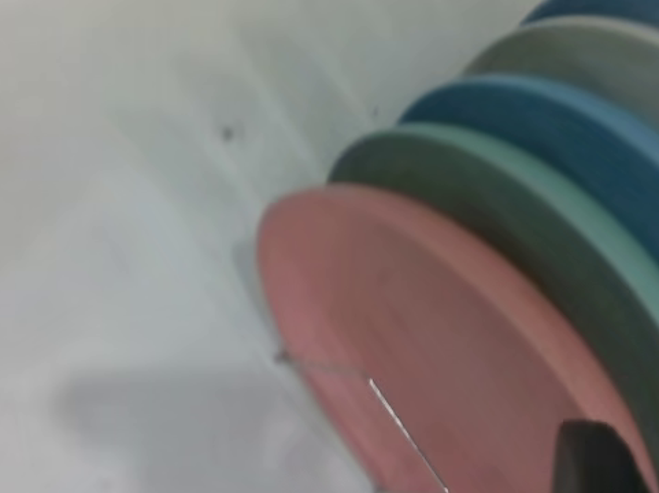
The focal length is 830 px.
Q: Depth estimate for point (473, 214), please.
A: About 277mm
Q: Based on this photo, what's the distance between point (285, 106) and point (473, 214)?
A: About 184mm
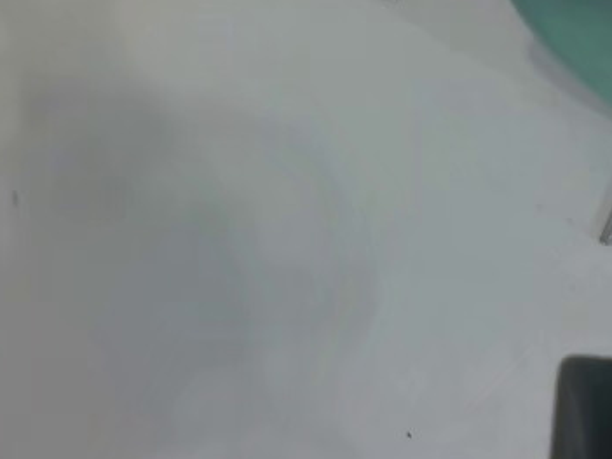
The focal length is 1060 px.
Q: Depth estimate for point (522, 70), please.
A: About 404mm
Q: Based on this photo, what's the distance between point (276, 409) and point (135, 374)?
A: About 59mm
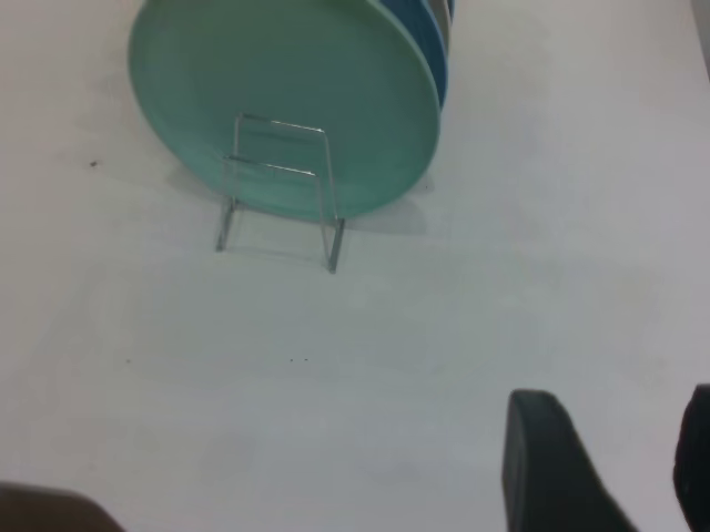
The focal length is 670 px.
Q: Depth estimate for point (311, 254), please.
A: About 494mm
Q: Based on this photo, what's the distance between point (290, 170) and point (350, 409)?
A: About 174mm
